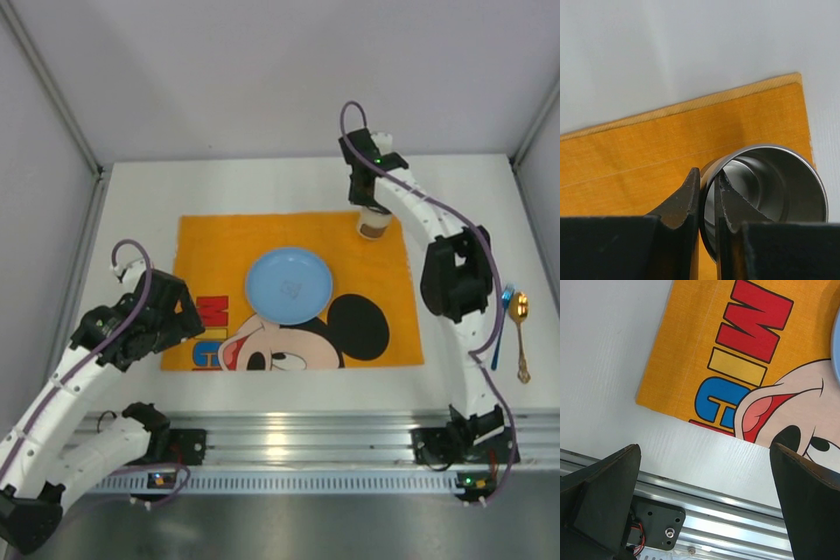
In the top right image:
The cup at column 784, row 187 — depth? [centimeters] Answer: 18.2 cm
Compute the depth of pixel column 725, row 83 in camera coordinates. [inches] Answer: 8.8 in
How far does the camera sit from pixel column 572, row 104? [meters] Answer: 0.232 m
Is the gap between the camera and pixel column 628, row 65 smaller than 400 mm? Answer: Yep
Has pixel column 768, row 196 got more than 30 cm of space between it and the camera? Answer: Nope
